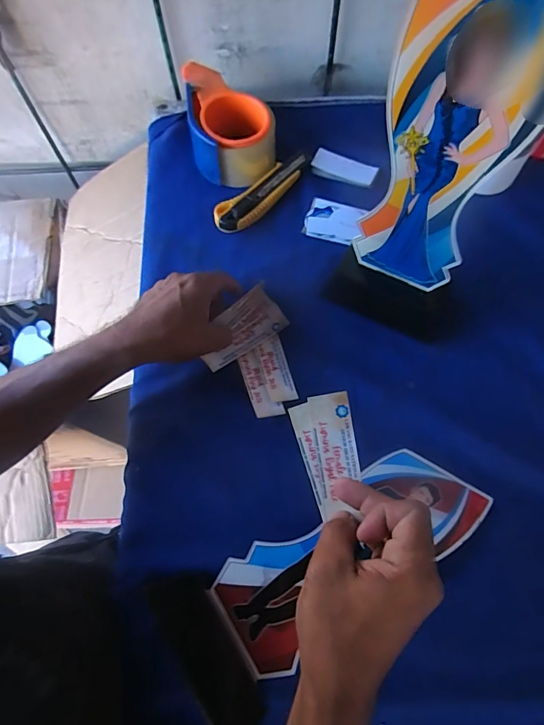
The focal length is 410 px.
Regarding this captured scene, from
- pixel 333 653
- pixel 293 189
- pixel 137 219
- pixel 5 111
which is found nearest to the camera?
pixel 333 653

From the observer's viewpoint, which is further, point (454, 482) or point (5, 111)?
point (5, 111)

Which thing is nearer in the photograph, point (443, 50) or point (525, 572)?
point (443, 50)

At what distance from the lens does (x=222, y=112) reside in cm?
51.5

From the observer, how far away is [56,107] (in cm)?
65.2

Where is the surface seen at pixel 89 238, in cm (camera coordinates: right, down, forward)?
(-26.0, -16.8, 62.5)

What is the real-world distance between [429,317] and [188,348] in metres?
0.26

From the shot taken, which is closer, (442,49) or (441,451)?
(442,49)

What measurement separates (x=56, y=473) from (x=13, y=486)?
0.37 meters

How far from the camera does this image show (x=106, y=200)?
2.094 ft

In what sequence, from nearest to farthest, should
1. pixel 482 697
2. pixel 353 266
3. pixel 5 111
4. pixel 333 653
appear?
pixel 333 653 < pixel 482 697 < pixel 353 266 < pixel 5 111

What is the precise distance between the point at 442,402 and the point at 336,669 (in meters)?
0.29

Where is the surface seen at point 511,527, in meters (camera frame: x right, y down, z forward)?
(0.226, 0.160, 0.356)

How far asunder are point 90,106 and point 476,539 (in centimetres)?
75.9

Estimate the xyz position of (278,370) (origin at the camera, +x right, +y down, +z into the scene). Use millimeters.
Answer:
(9, 15, 439)

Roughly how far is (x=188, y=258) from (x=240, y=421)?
0.702 ft

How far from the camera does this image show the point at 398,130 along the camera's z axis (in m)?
0.31

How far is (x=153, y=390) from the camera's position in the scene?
0.43 metres

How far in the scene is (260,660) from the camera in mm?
301

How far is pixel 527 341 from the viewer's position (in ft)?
1.44

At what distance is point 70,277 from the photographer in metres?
0.62

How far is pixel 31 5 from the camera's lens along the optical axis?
54.7cm

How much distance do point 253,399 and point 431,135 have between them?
0.27 metres
